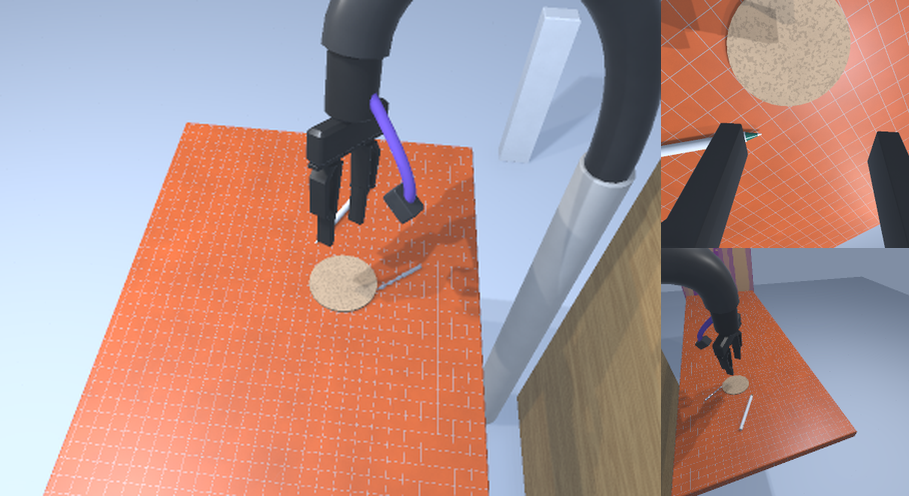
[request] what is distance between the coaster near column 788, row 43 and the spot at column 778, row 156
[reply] 0.118 meters
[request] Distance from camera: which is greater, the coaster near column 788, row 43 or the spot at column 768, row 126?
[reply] the spot at column 768, row 126
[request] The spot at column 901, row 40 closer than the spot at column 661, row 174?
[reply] yes
